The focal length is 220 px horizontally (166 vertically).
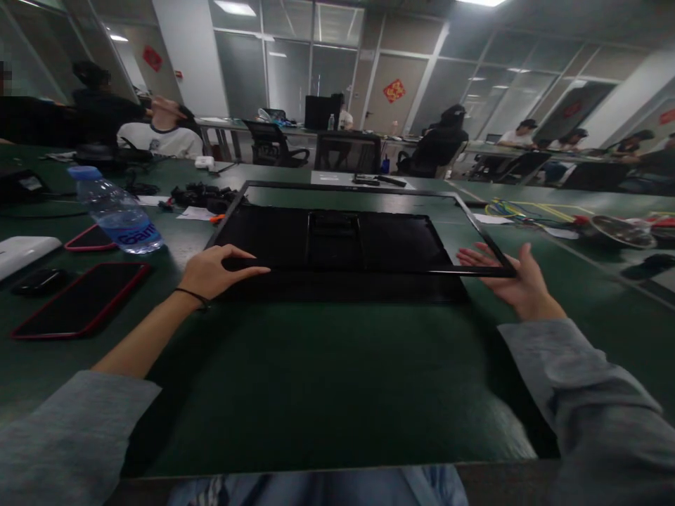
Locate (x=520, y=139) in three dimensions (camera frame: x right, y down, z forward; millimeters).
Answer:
(3451, -2832, 4250)

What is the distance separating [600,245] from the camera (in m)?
0.702

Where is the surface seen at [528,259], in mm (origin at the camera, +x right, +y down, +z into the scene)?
(295, 13, 351)

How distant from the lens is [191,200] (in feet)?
2.062

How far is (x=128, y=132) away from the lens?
55.08 inches

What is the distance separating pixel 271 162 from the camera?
8.059ft

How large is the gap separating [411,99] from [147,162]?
6.351 meters

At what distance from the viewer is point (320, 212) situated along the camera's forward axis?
1.716 ft

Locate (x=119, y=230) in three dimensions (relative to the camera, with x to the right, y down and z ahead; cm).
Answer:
(-40.7, -5.6, 38.8)

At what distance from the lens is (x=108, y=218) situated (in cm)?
37.5

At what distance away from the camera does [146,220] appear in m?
0.400

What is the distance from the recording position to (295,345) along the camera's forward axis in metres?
0.288

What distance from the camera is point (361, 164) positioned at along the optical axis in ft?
14.849

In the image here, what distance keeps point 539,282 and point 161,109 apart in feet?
7.084
